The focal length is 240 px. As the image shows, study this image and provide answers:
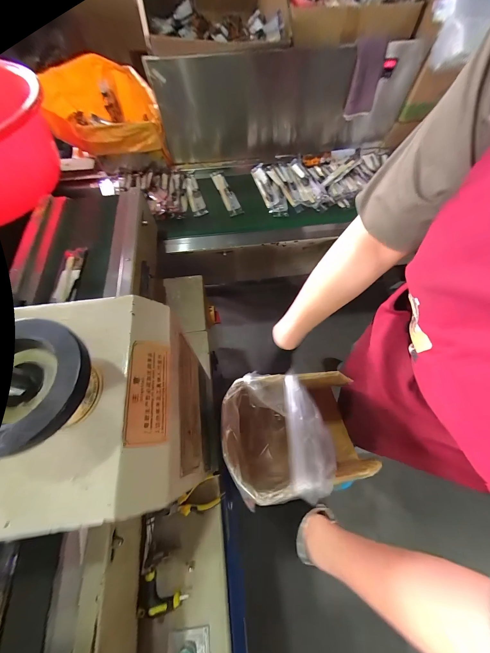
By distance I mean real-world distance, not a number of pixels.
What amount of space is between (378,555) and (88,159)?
1.402 meters

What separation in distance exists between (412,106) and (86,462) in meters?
1.488

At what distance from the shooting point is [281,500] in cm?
35.0

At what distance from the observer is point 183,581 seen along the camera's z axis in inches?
17.99

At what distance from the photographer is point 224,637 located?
42.6cm

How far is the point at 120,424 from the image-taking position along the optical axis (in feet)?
0.689

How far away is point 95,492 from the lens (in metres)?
0.184

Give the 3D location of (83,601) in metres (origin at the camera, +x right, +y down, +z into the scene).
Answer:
(-0.226, 0.385, 0.337)

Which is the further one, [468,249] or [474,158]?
[474,158]

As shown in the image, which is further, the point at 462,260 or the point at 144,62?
the point at 144,62

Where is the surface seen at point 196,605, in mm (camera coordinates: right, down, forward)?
(-89, 513, 443)

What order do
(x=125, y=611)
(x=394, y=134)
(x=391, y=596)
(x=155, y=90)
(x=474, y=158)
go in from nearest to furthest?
(x=474, y=158) → (x=391, y=596) → (x=125, y=611) → (x=155, y=90) → (x=394, y=134)

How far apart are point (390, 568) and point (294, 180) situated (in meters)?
1.100

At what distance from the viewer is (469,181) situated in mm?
177

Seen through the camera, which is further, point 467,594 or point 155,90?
point 155,90

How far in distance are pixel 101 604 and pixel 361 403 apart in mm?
563

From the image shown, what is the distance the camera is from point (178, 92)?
850mm

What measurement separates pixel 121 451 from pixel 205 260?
0.761 metres

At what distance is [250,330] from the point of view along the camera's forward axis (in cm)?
133.0

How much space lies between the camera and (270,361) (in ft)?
4.376

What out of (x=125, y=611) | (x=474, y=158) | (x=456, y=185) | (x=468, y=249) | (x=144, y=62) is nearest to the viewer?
(x=468, y=249)

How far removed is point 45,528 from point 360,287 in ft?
1.326

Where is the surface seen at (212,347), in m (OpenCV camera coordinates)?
(-0.176, 0.113, 1.291)
